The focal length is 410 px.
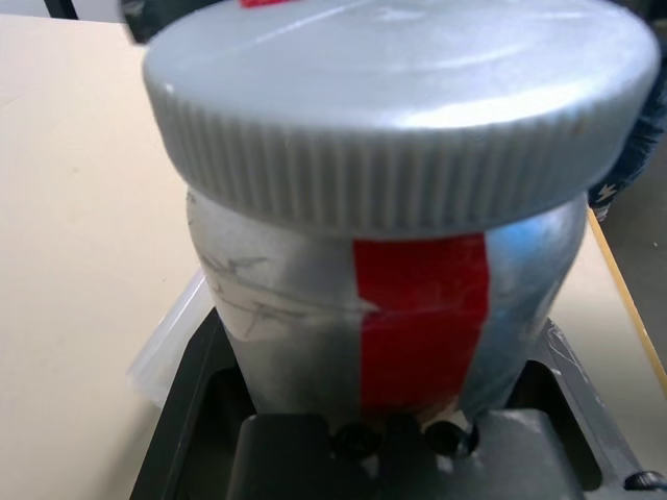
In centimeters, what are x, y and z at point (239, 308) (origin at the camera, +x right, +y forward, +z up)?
(-1.5, 6.6, -0.9)

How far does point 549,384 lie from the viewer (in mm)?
78

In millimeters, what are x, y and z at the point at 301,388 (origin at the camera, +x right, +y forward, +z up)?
(-5, 69, -23)

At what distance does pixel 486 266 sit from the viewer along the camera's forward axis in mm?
56

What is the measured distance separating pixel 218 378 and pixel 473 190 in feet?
0.205

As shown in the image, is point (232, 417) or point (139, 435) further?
point (139, 435)

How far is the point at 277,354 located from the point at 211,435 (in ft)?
0.088

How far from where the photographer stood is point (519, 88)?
0.156 feet

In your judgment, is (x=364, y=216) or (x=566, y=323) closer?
(x=364, y=216)

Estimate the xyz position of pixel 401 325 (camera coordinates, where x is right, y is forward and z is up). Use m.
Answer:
(0.009, 0.057, -0.010)

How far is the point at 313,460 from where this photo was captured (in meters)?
0.059

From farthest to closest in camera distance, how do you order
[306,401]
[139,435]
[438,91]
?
[139,435], [306,401], [438,91]

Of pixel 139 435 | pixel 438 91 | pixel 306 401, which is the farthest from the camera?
pixel 139 435

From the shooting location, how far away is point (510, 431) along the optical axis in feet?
0.200

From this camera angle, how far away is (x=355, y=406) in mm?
67

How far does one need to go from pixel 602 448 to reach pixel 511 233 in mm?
42

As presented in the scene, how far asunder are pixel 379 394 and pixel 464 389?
1.4 centimetres

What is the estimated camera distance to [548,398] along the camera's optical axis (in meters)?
0.078

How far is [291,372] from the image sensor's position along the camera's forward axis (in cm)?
6.8

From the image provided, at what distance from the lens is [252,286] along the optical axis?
0.061m

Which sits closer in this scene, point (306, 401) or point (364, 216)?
point (364, 216)
